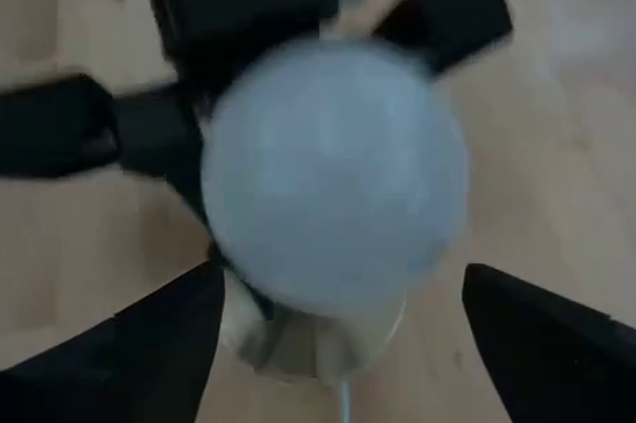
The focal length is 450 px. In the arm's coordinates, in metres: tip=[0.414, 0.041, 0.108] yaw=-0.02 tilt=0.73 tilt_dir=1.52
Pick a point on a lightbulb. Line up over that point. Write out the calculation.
Lightbulb: at (333, 176)
Where the gripper would land: (317, 323)
Error right in the image ≈ -0.005 m (measured parallel to the ground, though from here the point appears right of the landing spot)
Error up in the image ≈ 0.014 m
Image right, in the arm's axes = (cos(yaw), sin(yaw)) = (cos(-0.02), sin(-0.02)) = (1.000, -0.020)
Image up, in the arm's axes = (-sin(yaw), cos(yaw)) = (0.020, 1.000)
Move = error right × image right + error up × image up = -0.005 × (1.000, -0.020) + 0.014 × (0.020, 1.000) = (-0.005, 0.014) m
Goal = tip + move = (0.414, 0.041) + (-0.005, 0.014) = (0.409, 0.055) m
Distance to move = √((-0.005)² + 0.014²) = 0.015 m
Already lined up (within 0.02 m)? 0.015 < 0.02, so yes
